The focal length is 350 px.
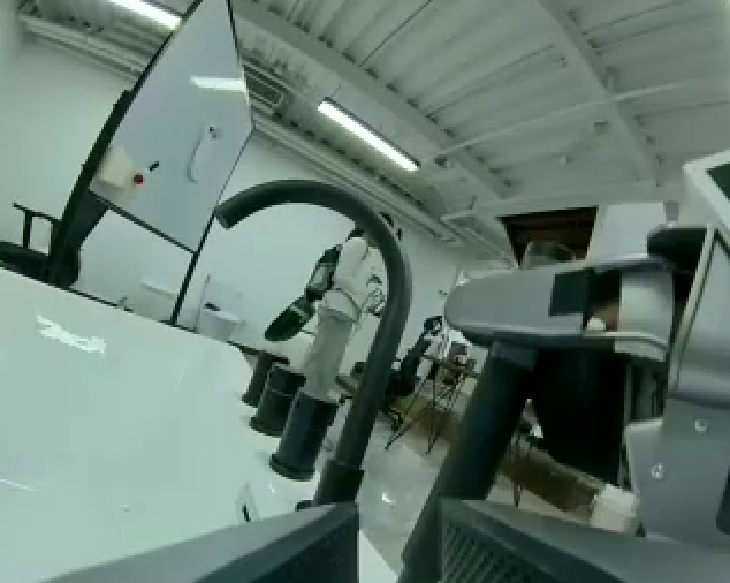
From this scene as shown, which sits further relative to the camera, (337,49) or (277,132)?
(277,132)

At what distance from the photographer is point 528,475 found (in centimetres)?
236.3

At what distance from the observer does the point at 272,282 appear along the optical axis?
4281mm

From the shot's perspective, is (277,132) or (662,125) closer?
(662,125)

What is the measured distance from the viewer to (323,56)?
2.799 metres

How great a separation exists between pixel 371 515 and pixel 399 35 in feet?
10.510

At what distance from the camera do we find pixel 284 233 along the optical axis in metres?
4.322

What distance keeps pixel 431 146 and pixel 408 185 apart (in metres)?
1.225

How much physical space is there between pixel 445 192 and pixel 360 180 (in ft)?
3.647

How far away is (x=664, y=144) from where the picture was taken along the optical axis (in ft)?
7.073

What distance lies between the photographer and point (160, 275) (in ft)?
11.774

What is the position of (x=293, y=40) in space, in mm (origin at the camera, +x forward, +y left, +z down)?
(2670, 623, -2128)

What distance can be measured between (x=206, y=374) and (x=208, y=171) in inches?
59.41

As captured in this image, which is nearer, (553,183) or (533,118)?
(533,118)

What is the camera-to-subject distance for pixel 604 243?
112.56 inches

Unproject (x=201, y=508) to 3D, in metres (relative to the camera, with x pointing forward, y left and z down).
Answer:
(0.232, 0.133, 0.167)

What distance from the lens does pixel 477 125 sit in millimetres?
3127
